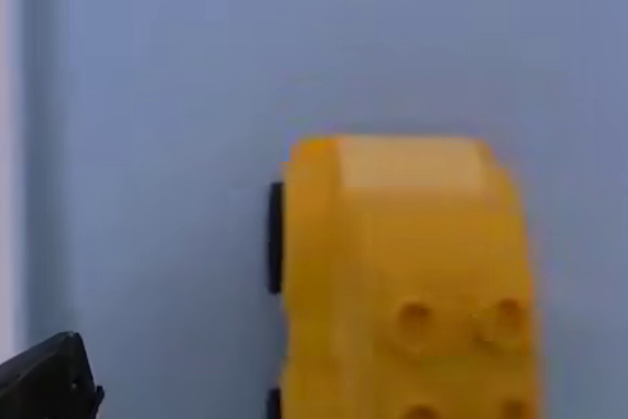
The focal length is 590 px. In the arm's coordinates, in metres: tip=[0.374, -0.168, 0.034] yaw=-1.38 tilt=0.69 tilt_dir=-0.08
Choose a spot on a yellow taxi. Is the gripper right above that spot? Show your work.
Yellow taxi: at (410, 337)
Going straight down, the gripper lands at: (356, 348)
Error right in the picture ≈ 0.010 m
Error up in the picture ≈ 0.002 m
Picture right, in the arm's axes = (cos(yaw), sin(yaw)) = (cos(-1.38), sin(-1.38)) = (0.190, -0.982)
Picture up, in the arm's axes = (-sin(yaw), cos(yaw)) = (0.982, 0.190)
Move = error right · picture right + error up · picture up = 0.010 · (0.190, -0.982) + 0.002 · (0.982, 0.190) = (0.004, -0.009) m
New position = tip + move = (0.374, -0.168) + (0.004, -0.009) = (0.378, -0.177) m
Distance to move = √(0.004² + (-0.009)²) = 0.010 m
Lined up (within 0.02 m)? 0.010 < 0.02, so yes
